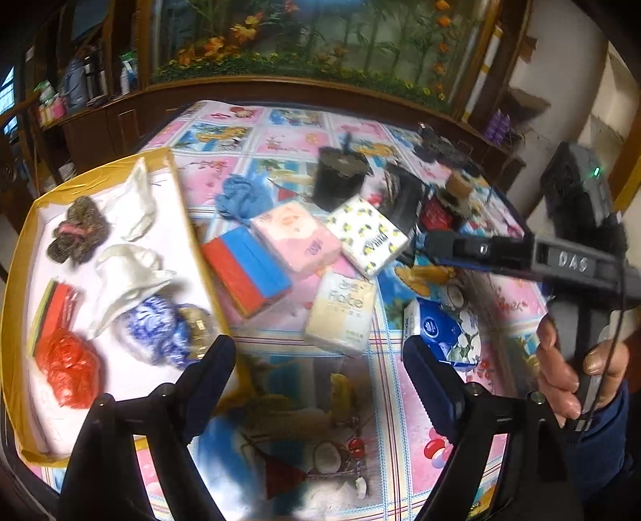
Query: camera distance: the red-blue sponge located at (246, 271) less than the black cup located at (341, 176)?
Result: Yes.
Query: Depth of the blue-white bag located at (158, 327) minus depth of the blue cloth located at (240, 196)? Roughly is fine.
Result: I'd say -4 inches.
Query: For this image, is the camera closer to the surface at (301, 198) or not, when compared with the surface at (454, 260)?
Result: No.
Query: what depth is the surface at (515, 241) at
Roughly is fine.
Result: The camera is 4 inches from the surface at (515, 241).
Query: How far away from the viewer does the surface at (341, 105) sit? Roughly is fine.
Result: Depth: 42 inches.
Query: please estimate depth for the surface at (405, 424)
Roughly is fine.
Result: I'd say 6 inches.
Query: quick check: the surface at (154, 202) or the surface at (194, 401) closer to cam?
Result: The surface at (194, 401) is in front.
